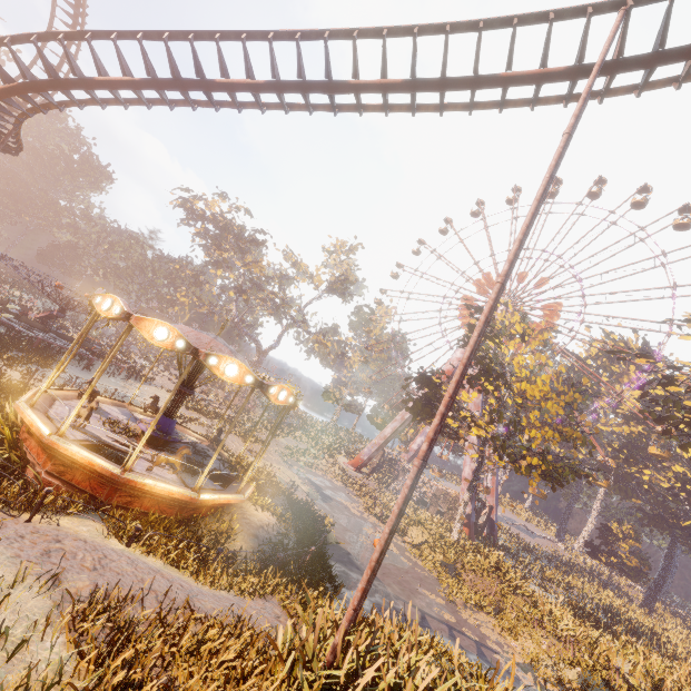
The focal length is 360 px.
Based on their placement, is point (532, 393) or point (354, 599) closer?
point (354, 599)

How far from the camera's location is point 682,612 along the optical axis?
52.3m

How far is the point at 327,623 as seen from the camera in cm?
770

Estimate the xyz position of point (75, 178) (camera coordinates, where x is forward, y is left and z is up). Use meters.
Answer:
(68.72, 51.81, 31.95)

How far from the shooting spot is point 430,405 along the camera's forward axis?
2719cm

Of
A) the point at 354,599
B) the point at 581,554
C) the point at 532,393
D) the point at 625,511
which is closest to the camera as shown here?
the point at 354,599

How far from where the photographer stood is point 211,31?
11383 mm

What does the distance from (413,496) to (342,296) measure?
36.6 meters

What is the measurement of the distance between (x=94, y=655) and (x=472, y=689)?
268 inches

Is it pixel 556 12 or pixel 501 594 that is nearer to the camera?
pixel 556 12

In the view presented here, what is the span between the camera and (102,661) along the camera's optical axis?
4.32 meters

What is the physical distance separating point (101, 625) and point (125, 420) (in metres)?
9.98

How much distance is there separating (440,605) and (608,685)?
6346mm

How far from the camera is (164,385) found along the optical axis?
32.6m

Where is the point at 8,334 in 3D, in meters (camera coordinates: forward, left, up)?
(21.36, 19.98, 0.64)

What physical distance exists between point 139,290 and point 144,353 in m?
35.2

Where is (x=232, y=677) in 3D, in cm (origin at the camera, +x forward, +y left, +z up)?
(487, 153, -449)

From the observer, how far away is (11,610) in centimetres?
455

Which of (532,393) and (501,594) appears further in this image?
(532,393)

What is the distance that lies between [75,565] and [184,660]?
9.08 ft

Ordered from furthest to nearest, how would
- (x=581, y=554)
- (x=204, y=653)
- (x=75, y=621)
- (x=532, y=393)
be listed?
(x=581, y=554) → (x=532, y=393) → (x=204, y=653) → (x=75, y=621)

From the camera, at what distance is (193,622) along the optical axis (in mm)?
5826

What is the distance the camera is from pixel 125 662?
4.43 metres
